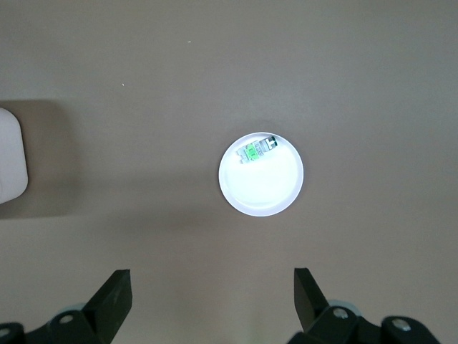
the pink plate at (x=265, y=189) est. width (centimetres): 18.7
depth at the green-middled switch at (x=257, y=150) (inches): 22.9
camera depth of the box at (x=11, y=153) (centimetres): 55.1
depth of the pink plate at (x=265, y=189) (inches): 24.4
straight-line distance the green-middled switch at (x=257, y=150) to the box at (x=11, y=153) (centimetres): 49.8
